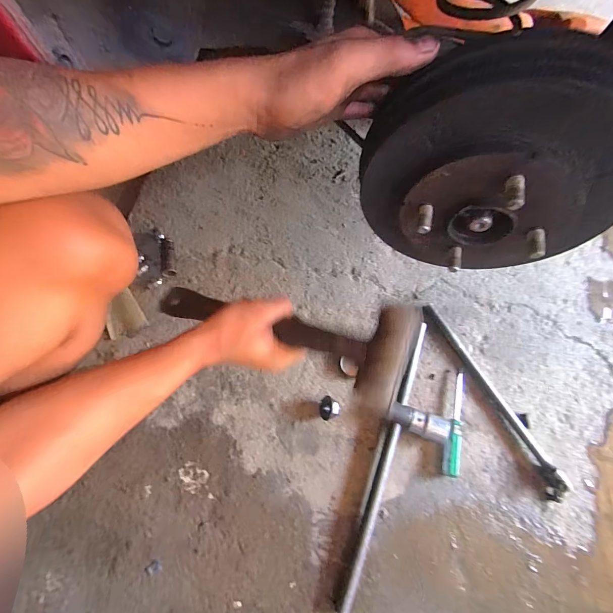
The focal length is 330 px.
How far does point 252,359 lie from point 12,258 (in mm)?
202

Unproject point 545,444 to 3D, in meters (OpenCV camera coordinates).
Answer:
(0.403, 0.232, 0.552)

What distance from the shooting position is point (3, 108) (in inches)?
7.44

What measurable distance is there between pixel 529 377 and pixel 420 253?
40.3 cm

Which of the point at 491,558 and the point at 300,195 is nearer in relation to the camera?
the point at 491,558

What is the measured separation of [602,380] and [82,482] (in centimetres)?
90.8

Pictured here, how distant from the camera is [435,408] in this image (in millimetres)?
578

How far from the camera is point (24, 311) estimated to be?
240mm

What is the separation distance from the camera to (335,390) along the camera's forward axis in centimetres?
58.5

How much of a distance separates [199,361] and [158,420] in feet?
1.034

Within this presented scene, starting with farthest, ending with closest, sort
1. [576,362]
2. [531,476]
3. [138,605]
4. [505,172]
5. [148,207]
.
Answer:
[148,207] → [576,362] → [531,476] → [138,605] → [505,172]

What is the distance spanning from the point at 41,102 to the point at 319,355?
0.501 metres

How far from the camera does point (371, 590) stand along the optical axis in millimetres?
478

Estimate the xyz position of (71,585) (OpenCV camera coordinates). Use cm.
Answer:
(-33.9, 40.3, 47.2)

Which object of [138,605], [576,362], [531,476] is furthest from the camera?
[576,362]

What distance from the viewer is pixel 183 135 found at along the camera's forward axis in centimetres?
22.9

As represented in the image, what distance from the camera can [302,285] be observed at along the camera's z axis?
664 mm

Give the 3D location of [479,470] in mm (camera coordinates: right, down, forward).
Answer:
(287, 271, 541)

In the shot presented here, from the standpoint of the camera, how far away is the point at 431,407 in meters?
0.579

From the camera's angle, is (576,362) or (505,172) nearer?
(505,172)

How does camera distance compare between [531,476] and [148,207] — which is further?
[148,207]

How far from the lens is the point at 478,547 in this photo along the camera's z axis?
500 millimetres

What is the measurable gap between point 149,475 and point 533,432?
2.114 feet
